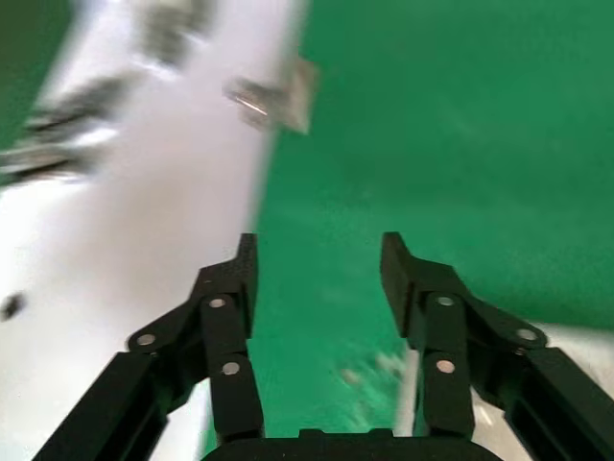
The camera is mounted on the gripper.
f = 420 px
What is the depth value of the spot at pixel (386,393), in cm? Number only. 25.6
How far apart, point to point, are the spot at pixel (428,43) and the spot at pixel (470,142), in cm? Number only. 11.9
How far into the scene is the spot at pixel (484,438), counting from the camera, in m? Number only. 0.232
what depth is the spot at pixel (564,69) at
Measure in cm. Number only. 33.0
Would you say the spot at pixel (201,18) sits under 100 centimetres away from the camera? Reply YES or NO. YES
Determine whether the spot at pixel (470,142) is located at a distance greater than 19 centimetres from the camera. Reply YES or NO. YES
